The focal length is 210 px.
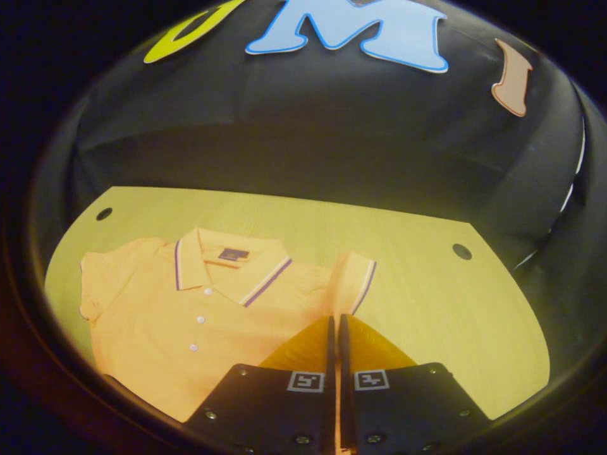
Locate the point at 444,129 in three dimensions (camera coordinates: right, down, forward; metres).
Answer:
(0.260, -0.223, 0.277)

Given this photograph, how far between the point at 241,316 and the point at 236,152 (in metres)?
0.323

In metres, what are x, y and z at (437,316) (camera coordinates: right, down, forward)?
(0.178, 0.139, 0.206)

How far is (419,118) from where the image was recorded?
0.897 ft

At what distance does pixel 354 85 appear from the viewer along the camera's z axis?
251mm

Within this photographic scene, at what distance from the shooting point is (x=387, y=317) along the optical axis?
20.9cm

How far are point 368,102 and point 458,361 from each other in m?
0.466

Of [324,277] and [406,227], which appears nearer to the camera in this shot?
[324,277]

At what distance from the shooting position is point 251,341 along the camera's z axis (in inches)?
6.75

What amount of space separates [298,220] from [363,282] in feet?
0.731

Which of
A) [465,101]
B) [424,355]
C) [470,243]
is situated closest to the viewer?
[424,355]

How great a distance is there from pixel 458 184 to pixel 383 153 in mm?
213

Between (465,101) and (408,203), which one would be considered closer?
(465,101)

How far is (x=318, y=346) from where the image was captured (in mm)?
96

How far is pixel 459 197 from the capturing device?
38.7 cm

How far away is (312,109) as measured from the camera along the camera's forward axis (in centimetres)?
29.2

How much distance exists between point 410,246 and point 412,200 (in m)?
0.146

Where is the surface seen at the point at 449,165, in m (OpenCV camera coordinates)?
(0.306, -0.158, 0.332)

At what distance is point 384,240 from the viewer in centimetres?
33.8

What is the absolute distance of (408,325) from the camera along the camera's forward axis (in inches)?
7.76

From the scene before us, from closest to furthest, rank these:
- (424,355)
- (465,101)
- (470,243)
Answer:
(424,355), (465,101), (470,243)

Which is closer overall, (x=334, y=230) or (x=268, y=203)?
(x=334, y=230)

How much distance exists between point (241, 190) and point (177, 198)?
0.152 metres
